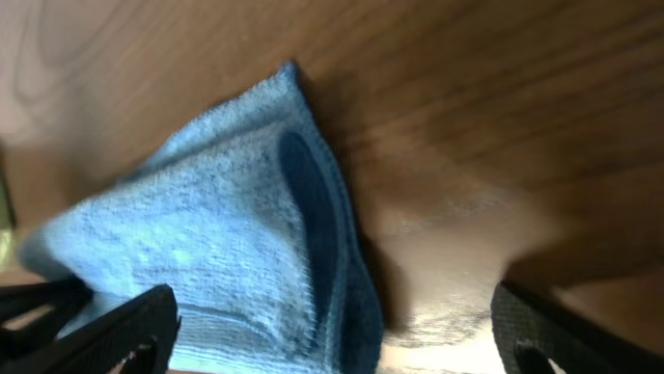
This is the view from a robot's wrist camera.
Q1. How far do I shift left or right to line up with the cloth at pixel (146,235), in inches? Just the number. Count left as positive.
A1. +3.7

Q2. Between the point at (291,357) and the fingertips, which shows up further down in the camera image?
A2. the point at (291,357)

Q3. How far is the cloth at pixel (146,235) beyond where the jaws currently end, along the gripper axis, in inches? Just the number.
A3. 2.9

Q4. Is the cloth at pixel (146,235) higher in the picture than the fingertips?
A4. yes

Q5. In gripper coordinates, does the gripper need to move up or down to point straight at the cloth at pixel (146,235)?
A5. down

